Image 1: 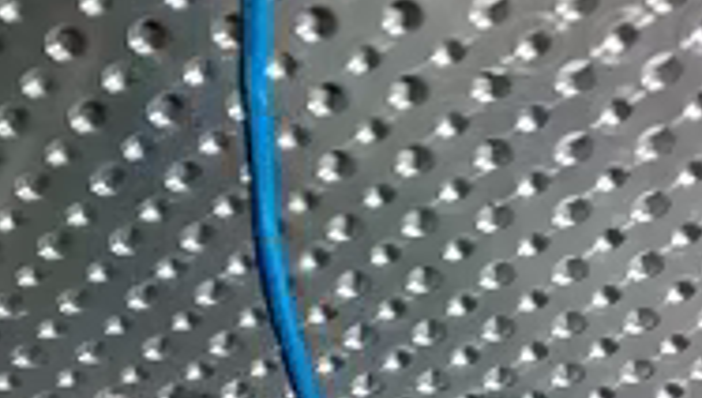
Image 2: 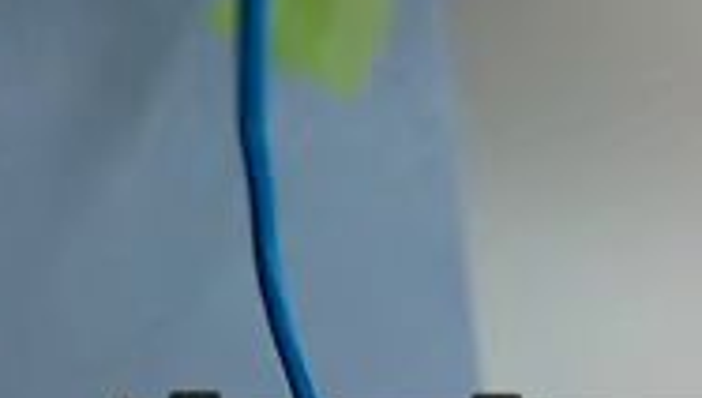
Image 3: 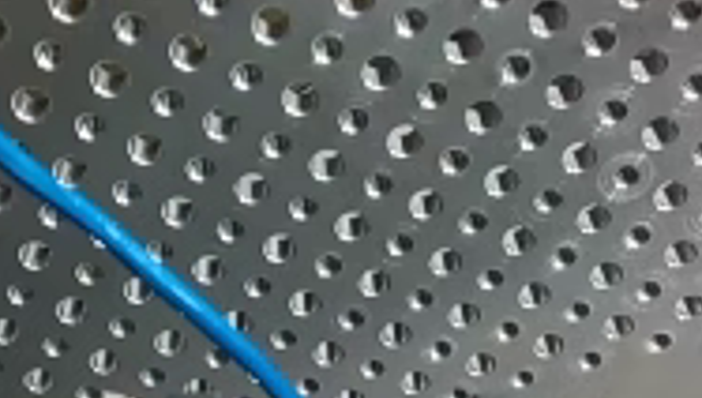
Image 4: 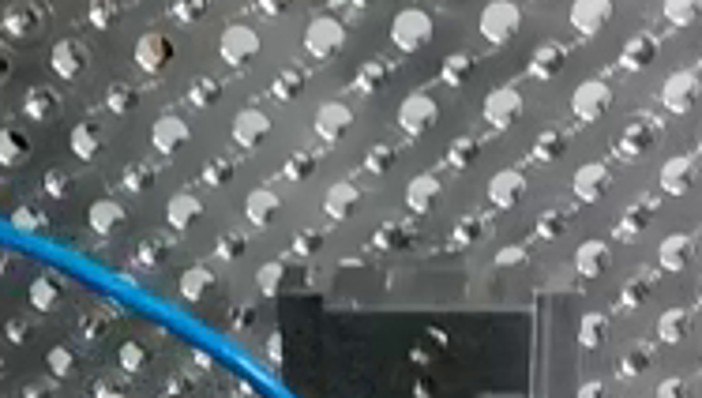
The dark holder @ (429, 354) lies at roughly 16 centimetres from the camera.
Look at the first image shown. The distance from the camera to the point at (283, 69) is 28 centimetres.
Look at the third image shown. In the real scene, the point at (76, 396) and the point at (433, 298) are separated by 11 centimetres, point to point.
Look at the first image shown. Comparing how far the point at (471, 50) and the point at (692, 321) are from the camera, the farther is the point at (692, 321).
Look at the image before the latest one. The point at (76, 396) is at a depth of 32 centimetres.
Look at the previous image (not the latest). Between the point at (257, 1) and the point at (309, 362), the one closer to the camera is the point at (257, 1).
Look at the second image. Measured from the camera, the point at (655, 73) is 71 centimetres away.
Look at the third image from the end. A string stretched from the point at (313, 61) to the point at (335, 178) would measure 23 centimetres.
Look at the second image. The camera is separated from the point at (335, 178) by 64 centimetres.
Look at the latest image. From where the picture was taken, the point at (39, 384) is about 30 centimetres away.
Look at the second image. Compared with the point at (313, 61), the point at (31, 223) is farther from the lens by 23 centimetres.
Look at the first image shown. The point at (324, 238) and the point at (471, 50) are 7 centimetres apart.
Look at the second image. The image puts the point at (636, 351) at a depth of 82 centimetres.
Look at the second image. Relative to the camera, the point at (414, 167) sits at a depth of 64 centimetres.
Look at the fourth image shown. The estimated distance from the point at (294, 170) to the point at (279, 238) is 2 centimetres.
